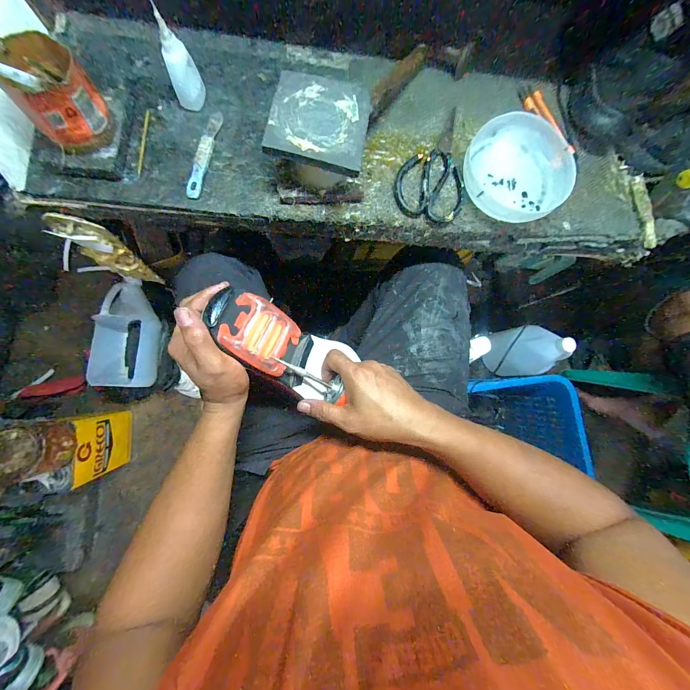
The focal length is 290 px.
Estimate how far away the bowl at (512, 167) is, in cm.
41.9
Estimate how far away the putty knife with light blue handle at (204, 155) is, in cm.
39.6
